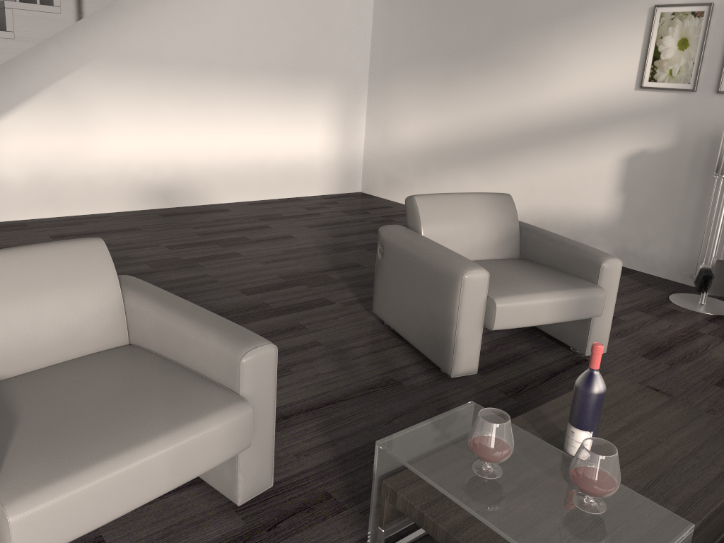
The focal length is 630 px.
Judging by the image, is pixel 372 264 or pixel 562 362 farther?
pixel 372 264

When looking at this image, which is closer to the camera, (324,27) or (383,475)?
(383,475)

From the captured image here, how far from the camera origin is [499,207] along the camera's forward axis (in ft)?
11.4

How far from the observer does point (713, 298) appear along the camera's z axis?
167 inches

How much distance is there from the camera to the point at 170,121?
561 cm

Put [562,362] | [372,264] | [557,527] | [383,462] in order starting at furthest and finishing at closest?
[372,264]
[562,362]
[383,462]
[557,527]

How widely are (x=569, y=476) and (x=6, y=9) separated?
157 inches

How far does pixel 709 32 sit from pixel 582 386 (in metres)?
3.52

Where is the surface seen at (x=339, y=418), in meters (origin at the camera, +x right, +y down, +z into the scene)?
(-0.09, 0.67, 2.46)

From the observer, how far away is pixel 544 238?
3363mm

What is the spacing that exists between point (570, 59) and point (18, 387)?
4.62 metres

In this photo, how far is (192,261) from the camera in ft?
14.0

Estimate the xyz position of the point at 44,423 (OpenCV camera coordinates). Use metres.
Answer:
(-0.79, 0.44, 1.56)

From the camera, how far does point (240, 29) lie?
19.1 feet

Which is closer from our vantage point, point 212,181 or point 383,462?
point 383,462

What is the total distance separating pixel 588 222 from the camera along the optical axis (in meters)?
5.08

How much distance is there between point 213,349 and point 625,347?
7.85 feet

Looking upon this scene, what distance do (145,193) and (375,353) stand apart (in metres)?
3.41

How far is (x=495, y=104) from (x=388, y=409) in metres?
3.82

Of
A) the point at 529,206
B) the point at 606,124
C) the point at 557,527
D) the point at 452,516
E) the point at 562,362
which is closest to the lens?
the point at 557,527

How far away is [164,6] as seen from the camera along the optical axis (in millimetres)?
5331

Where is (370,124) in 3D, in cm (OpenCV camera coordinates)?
(10, -137, 698)

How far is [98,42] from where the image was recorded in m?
5.07
